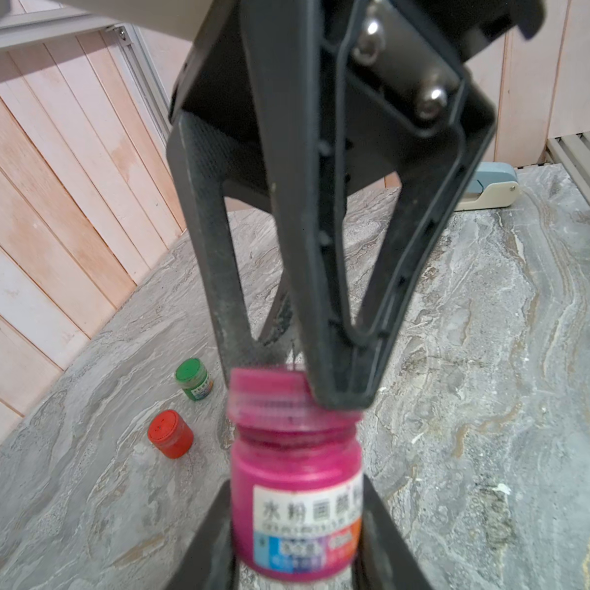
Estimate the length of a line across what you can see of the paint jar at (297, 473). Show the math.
Real size ≈ 2.9 cm
Edges: (231, 477), (362, 471)
Apparent size = sqrt((362 - 231)^2 + (477 - 471)^2) = 131 px
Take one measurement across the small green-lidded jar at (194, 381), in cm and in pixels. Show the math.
Real size ≈ 4.5 cm
Edges: (183, 362), (205, 397)
Apparent size = sqrt((205 - 183)^2 + (397 - 362)^2) = 41 px
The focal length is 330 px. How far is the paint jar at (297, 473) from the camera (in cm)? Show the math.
Distance from the camera = focal length * real size / apparent size = 330 * 2.9 / 131 = 7.3 cm
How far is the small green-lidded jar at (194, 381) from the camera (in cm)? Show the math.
Distance from the camera = focal length * real size / apparent size = 330 * 4.5 / 41 = 36.2 cm
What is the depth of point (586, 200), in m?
0.43
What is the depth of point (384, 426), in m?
0.30
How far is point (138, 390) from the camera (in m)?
0.42
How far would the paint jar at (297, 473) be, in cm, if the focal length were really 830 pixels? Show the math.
Distance from the camera = focal length * real size / apparent size = 830 * 2.9 / 131 = 18.4 cm
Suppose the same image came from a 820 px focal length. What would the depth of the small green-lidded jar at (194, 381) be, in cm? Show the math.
Distance from the camera = focal length * real size / apparent size = 820 * 4.5 / 41 = 90.0 cm
